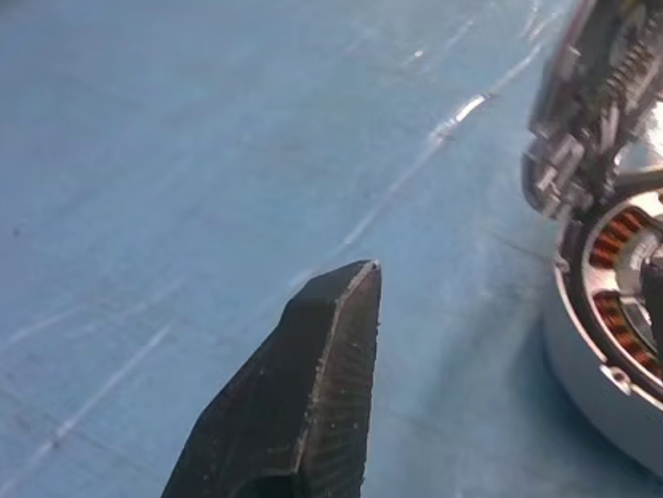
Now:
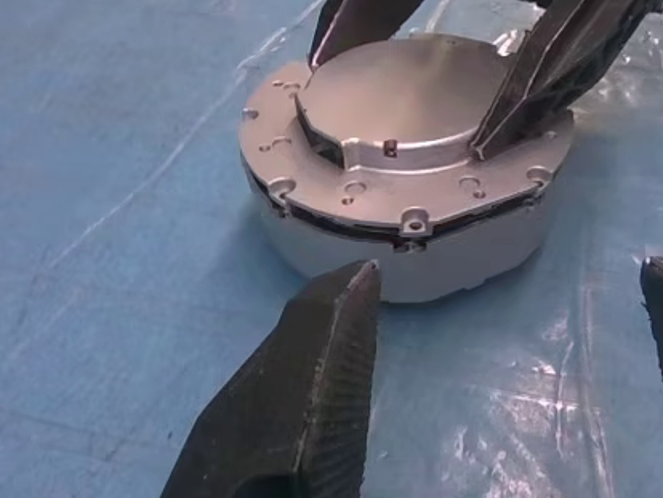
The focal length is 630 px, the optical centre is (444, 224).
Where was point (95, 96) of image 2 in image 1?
[290, 147]
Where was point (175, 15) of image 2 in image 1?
[370, 69]
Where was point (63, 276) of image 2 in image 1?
[249, 344]
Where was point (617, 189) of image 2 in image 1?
out of view
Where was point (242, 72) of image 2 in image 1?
[436, 142]
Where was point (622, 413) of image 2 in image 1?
out of view
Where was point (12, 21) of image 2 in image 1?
[217, 57]
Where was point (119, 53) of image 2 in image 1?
[315, 104]
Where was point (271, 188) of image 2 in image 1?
moved
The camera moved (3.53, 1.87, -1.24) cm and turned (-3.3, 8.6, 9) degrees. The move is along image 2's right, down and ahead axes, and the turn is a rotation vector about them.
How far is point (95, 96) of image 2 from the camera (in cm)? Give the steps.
Same point in image 1: (290, 147)
Lens distortion: too large to triangulate
Depth ≈ 23.4 cm
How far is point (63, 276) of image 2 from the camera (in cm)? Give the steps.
Same point in image 1: (249, 344)
Lens distortion: too large to triangulate
Depth ≈ 17.6 cm
